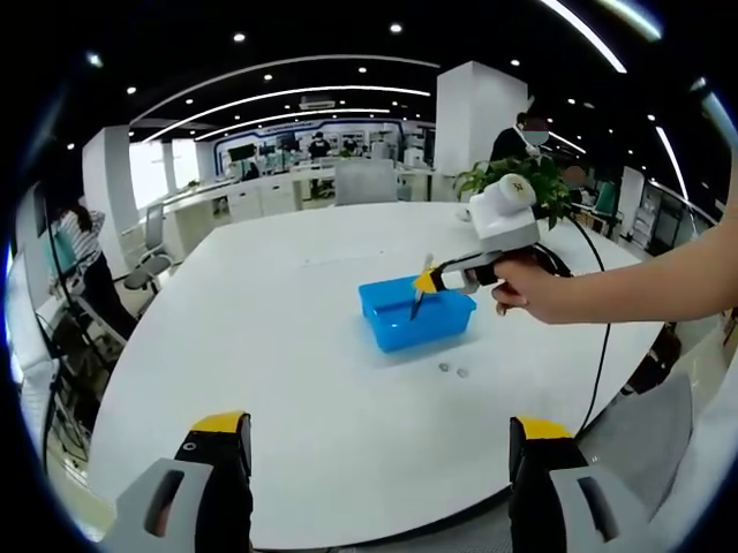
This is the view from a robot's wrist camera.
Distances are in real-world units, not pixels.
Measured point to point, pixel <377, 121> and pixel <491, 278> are 523.9 centimeters apart.
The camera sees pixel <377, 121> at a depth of 406.5 centimeters.
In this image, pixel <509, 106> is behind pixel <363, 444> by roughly 165.4 centimeters.
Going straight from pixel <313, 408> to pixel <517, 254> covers 30.1 centimeters.
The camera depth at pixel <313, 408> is 27.9 centimeters.
